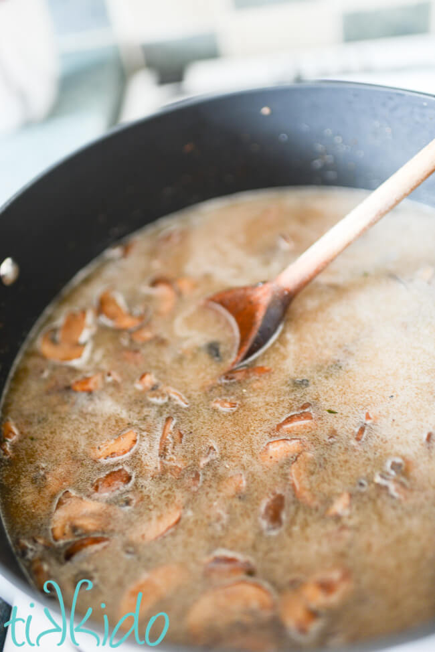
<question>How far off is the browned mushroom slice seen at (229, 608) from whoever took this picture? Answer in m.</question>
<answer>Roughly 0.392 metres</answer>
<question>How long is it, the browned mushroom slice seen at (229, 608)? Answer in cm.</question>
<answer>Roughly 4.2 centimetres</answer>
